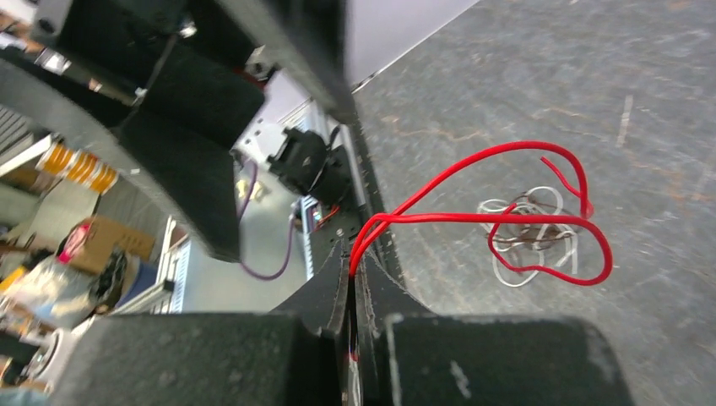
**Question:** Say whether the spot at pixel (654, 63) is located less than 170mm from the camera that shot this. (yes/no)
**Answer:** No.

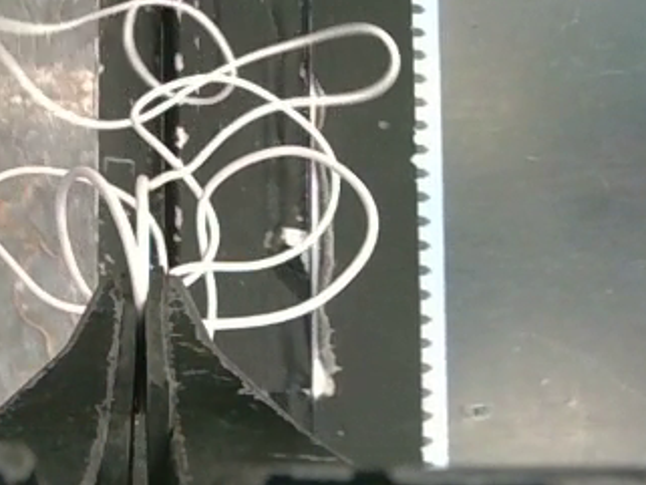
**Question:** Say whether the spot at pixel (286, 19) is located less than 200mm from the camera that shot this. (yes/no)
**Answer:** No.

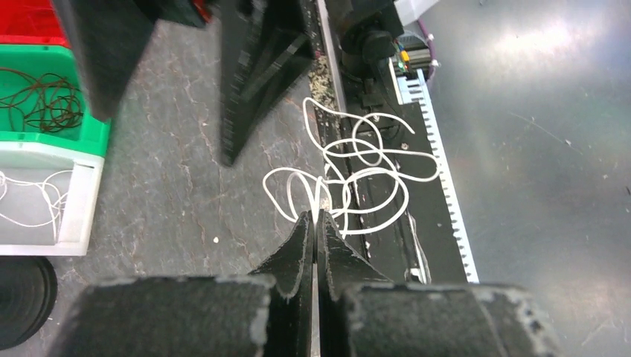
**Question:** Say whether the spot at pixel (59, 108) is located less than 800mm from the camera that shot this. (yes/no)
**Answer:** Yes.

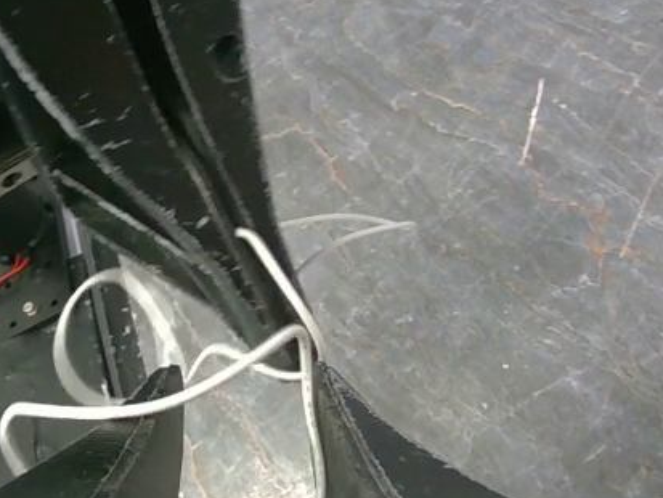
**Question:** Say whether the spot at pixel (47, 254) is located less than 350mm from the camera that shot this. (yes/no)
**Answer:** No.

